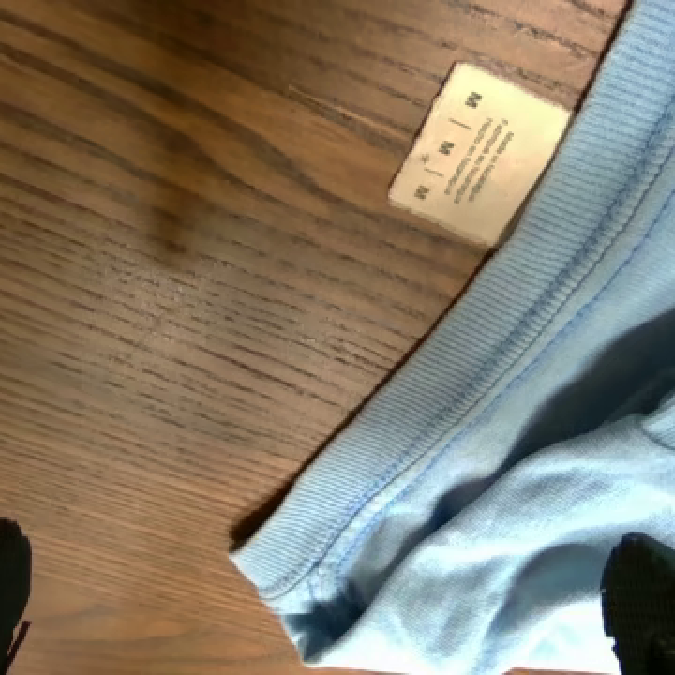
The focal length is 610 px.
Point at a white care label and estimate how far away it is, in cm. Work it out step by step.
Pixel: (479, 158)
Edges: (442, 226), (515, 86)
Size in pixels = sqrt((515 - 442)^2 + (226 - 86)^2) = 158 px
True size: about 2.6 cm
Distance from the camera = focal length * true size / size in pixels = 610 * 2.6 / 158 = 10.0 cm
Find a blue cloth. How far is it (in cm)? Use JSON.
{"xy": [659, 385], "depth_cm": 13.2}
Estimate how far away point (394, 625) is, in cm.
16.8
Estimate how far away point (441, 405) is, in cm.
13.9
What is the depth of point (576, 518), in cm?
14.6
